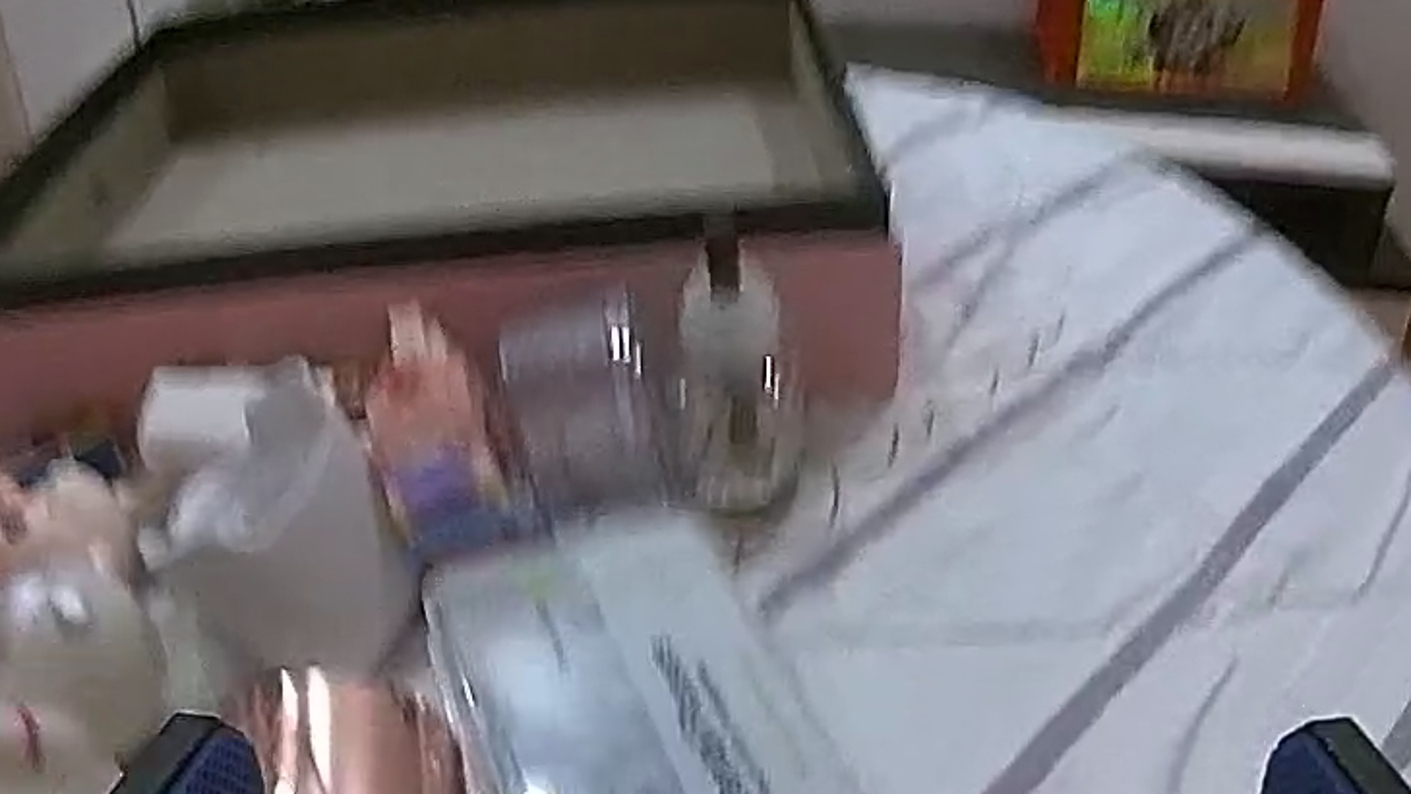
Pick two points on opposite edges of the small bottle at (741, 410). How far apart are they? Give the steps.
Real span ≈ 6.2 cm
Edge pixels: (739, 244), (743, 515)
Span in the image = √((743 - 739)² + (515 - 244)²) = 271 px
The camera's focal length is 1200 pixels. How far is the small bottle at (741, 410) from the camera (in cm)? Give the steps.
Distance from the camera = focal length × real span / span in the image = 1200 × 6.2 / 271 = 27.5 cm
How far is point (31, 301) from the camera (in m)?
0.278
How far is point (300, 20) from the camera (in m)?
0.466
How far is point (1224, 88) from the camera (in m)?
1.271
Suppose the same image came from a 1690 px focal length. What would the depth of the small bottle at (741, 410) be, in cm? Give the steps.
Distance from the camera = focal length × real span / span in the image = 1690 × 6.2 / 271 = 38.7 cm
